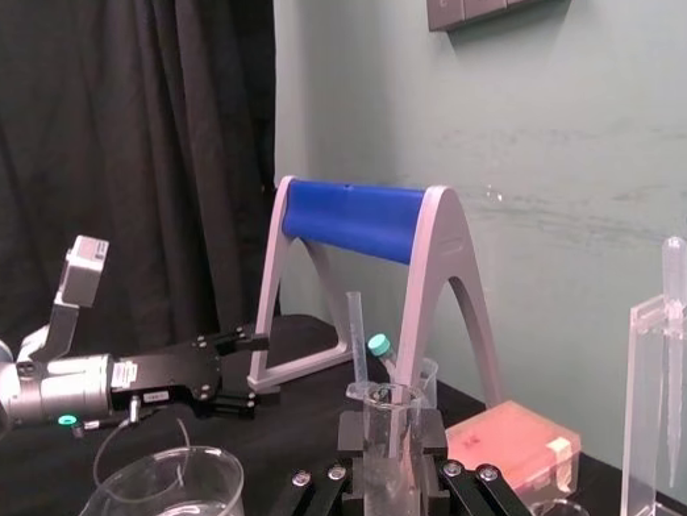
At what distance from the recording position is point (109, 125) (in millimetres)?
1173

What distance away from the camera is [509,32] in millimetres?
785

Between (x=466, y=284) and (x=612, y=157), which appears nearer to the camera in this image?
(x=466, y=284)

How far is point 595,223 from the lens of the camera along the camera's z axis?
2.392 ft

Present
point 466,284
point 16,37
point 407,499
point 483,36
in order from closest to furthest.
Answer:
point 407,499 → point 466,284 → point 483,36 → point 16,37

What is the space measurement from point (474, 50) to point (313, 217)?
0.457m

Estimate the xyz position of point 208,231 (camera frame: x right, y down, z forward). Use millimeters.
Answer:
(-264, -54, 1023)

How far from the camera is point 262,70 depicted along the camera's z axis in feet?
4.027

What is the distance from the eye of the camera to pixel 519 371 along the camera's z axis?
912 millimetres

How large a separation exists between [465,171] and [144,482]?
0.738 metres

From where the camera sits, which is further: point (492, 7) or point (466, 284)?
point (492, 7)

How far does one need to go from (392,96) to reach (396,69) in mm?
56

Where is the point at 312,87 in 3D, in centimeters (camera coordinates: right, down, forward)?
(-7.9, -43.8, 132.1)

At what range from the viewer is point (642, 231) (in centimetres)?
67.2

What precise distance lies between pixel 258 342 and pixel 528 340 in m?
0.528

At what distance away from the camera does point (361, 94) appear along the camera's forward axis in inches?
45.18

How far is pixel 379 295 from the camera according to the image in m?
1.254
